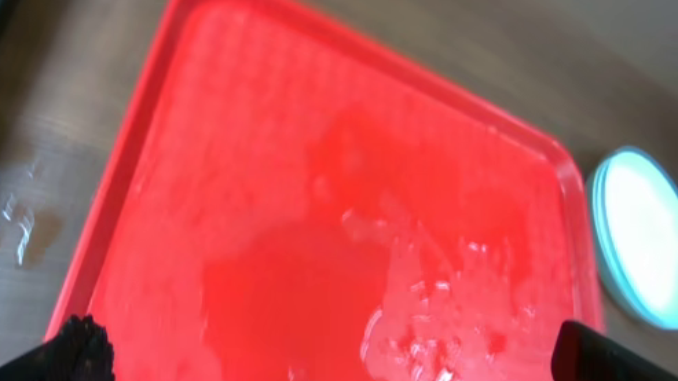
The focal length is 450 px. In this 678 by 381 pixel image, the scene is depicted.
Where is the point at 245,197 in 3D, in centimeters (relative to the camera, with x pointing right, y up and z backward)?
(-5.7, -0.4, -26.9)

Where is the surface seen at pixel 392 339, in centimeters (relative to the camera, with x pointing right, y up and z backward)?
(3.5, -9.7, -29.3)

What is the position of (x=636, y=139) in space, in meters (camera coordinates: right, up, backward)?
(0.382, 0.066, -0.576)

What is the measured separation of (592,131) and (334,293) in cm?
40.6

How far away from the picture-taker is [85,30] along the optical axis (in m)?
0.252

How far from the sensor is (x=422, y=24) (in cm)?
41.8

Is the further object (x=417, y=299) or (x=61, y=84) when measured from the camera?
(x=417, y=299)

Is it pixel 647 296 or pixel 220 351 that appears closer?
pixel 220 351

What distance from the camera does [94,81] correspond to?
9.66 inches

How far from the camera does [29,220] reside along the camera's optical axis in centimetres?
21.0

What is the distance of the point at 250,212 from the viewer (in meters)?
0.268

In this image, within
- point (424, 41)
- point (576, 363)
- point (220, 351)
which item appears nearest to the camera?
point (576, 363)

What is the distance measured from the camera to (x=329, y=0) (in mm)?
363

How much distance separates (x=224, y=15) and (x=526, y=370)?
34.3 cm

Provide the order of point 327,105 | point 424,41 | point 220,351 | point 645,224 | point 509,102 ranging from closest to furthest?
point 220,351 → point 327,105 → point 424,41 → point 509,102 → point 645,224

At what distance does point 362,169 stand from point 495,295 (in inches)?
5.83

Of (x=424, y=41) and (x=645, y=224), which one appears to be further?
(x=645, y=224)

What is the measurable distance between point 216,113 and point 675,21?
24.29 inches

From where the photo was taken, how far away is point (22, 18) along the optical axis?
23.6 cm

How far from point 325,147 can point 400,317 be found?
0.126 m

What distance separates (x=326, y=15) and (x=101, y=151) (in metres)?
0.205

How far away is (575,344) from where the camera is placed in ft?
0.287

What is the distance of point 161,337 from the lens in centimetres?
22.2
